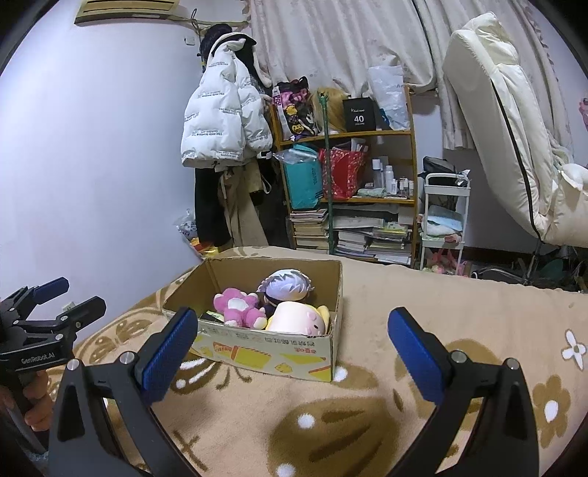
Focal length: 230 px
| point 337,335-to-point 462,188 depth gap | 38 cm |
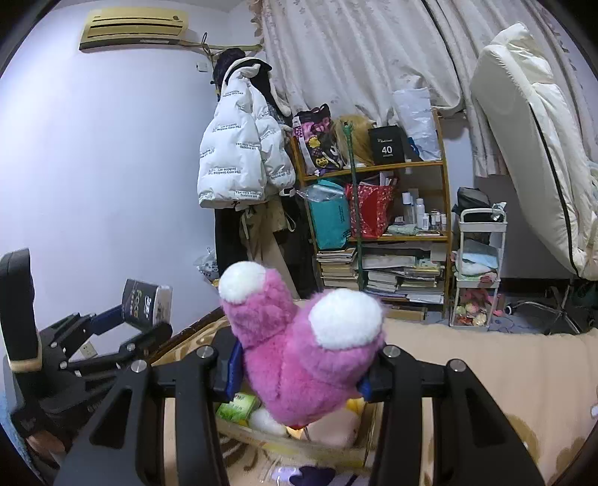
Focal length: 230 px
| point 462,326-to-point 265,84 depth gap | 23 cm |
